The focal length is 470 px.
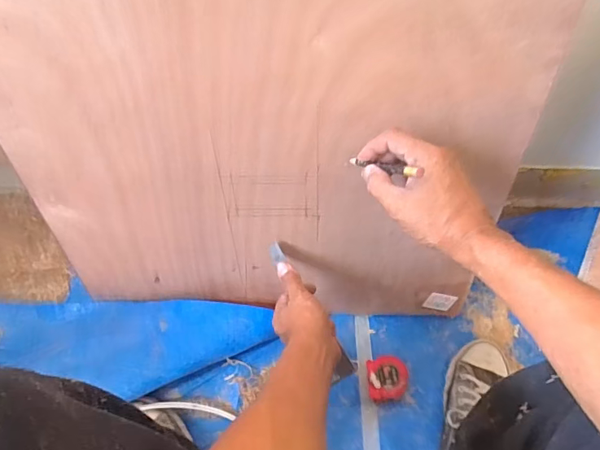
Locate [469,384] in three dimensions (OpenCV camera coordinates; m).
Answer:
(0.248, 0.233, 0.675)

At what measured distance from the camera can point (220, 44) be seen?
446 mm

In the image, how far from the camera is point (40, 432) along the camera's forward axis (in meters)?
0.247

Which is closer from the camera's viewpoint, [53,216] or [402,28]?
[402,28]

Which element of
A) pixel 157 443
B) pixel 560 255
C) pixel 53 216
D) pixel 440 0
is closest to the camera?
pixel 157 443

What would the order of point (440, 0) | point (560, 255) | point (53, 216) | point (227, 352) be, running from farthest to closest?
point (560, 255)
point (227, 352)
point (53, 216)
point (440, 0)

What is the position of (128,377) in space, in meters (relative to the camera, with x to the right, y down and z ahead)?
(-0.240, 0.215, 0.655)

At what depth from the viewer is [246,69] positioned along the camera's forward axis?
0.463 meters

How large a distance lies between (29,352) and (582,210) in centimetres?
94.1

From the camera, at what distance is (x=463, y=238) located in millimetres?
410

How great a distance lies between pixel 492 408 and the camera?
0.560m

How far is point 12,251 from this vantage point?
840mm

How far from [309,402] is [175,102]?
0.327 metres

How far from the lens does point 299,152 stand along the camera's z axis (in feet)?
1.759

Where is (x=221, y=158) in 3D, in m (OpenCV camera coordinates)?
(-0.091, -0.078, 0.545)

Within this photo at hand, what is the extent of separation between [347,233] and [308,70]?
0.803ft

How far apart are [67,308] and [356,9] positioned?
2.126 ft

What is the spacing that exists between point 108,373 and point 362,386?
14.70 inches

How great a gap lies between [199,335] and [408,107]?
43.9 centimetres

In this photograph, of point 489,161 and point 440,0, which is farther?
point 489,161

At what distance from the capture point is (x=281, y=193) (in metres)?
0.586

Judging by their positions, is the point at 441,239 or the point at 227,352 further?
the point at 227,352

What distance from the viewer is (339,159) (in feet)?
1.772
